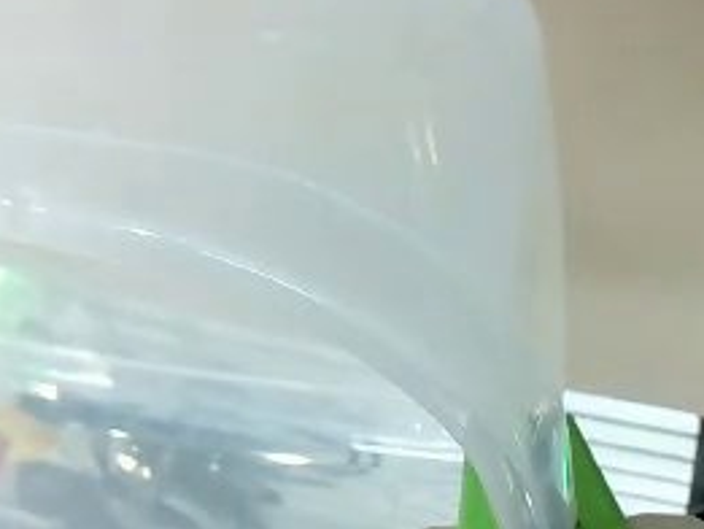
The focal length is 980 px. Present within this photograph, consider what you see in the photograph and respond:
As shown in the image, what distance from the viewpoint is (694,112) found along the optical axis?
0.316 metres

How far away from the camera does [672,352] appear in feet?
1.303

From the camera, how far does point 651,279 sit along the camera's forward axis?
1.226 feet

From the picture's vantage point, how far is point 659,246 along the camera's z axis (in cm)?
36.2

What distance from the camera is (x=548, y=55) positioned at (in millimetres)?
322
